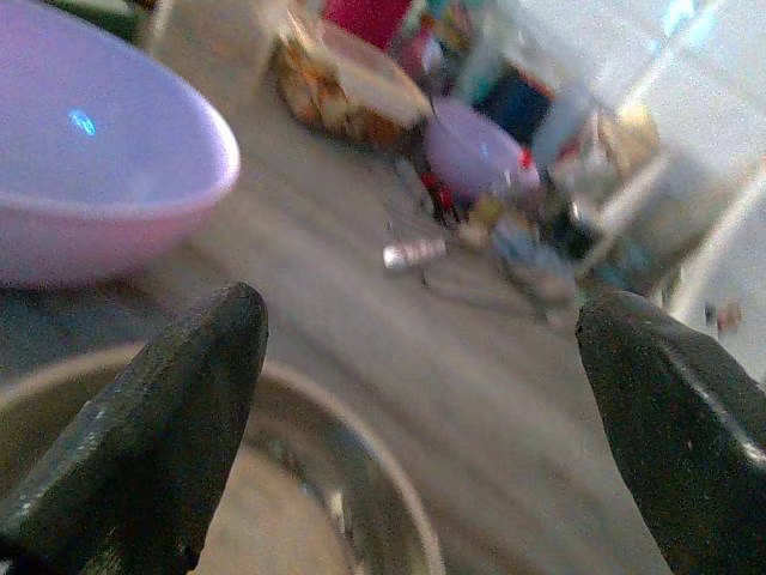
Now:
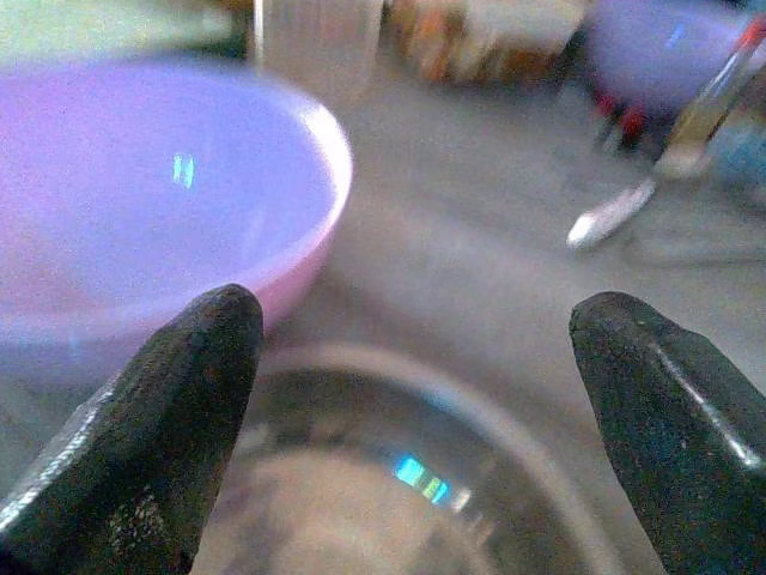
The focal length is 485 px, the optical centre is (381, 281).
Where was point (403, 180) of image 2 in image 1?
[265, 186]
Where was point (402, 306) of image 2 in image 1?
[248, 275]
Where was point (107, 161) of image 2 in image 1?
[6, 78]
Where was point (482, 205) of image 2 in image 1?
[325, 222]
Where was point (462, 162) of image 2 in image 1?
[316, 187]
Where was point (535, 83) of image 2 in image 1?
[384, 147]
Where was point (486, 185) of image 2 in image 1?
[331, 209]
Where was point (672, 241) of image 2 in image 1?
[454, 284]
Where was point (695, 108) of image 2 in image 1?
[488, 199]
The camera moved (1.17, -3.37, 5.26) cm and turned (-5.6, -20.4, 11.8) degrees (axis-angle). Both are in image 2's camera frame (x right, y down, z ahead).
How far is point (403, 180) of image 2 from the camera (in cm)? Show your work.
Same point in image 1: (265, 186)
Lens distortion: small
Without the rotation = (265, 186) rotated by (5.6, 20.4, -11.8) degrees = (417, 147)
Parallax in y = 147 - 180 = -33 px
Pixels from centre = 147 - 281 = -134 px
Depth = (focal length × move down - pixels from centre × move ahead) / parallax = (485 × (-3.37) - (-134) × 5.26) / (-33) = (-1634.45 - (-704.84)) / (-33) = -929.61 / (-33) = 28.2 cm
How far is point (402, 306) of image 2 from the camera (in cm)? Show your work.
Same point in image 1: (248, 275)
Lens distortion: small
Without the rotation = (248, 275) rotated by (5.6, 20.4, -11.8) degrees = (419, 237)
Parallax in y = 237 - 306 = -69 px
Pixels from centre = 237 - 281 = -44 px
Depth = (focal length × move down - pixels from centre × move ahead) / parallax = (485 × (-3.37) - (-44) × 5.26) / (-69) = (-1634.45 - (-231.44)) / (-69) = -1403.01 / (-69) = 20.3 cm
